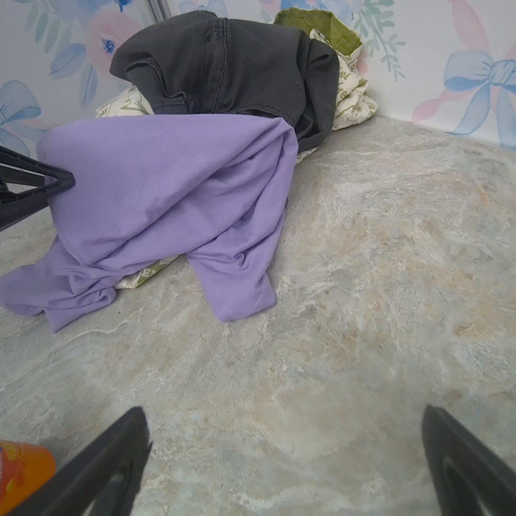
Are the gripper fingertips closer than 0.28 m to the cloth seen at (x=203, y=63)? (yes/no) No
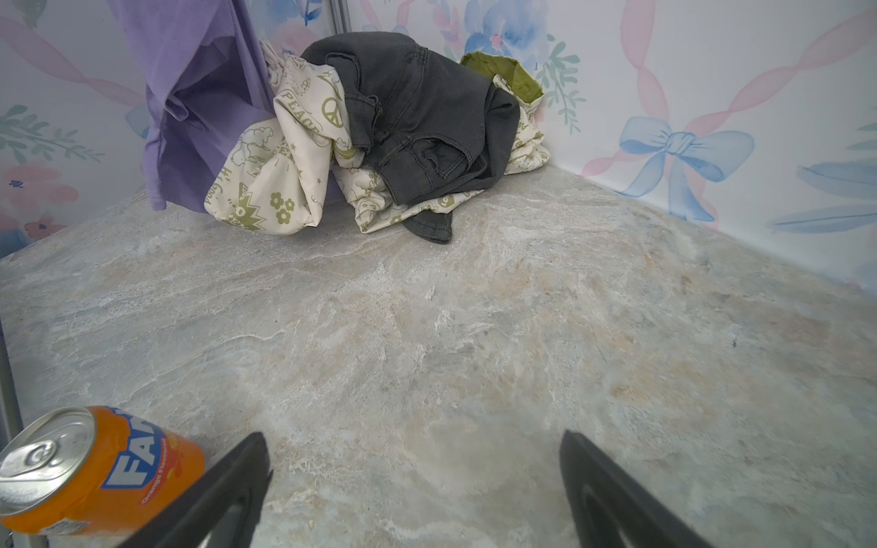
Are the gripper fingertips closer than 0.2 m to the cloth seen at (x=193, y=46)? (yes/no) No
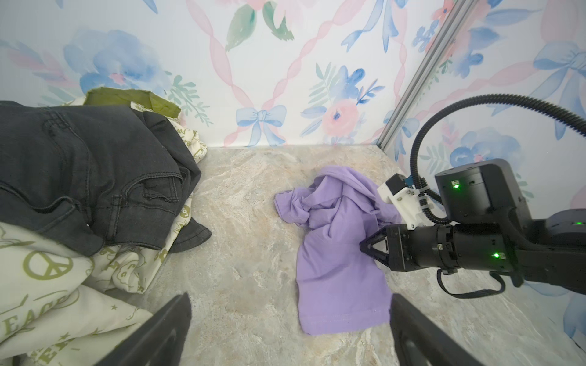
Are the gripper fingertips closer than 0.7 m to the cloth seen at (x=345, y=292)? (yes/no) Yes
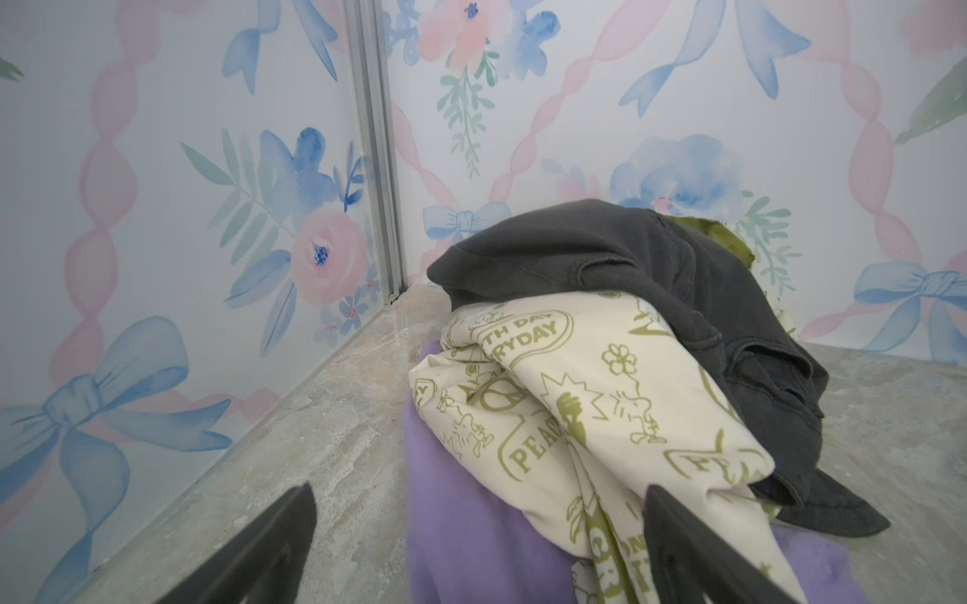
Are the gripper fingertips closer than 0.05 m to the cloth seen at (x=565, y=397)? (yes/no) No
